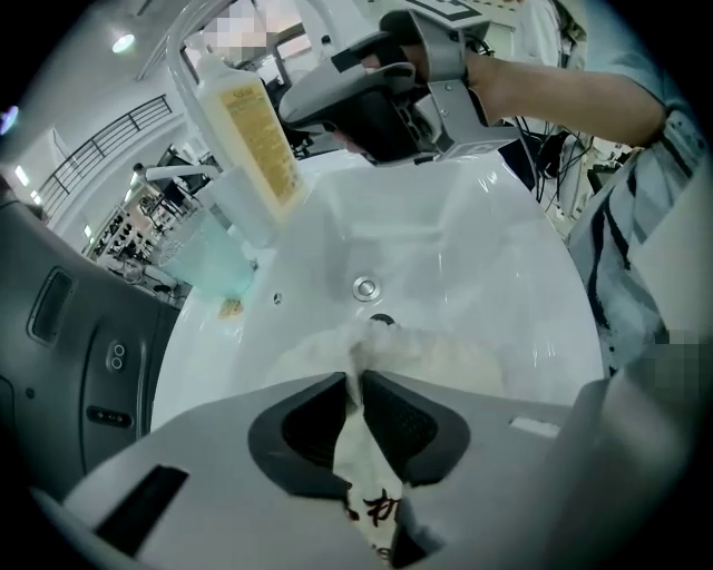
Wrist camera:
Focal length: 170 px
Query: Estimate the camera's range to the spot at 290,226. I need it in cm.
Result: 25.4 cm
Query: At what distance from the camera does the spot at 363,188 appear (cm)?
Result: 33.1 cm
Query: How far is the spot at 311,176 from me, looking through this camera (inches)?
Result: 12.5 in
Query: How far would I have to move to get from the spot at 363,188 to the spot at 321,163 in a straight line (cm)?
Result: 12.0 cm
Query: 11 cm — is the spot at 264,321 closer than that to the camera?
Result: no
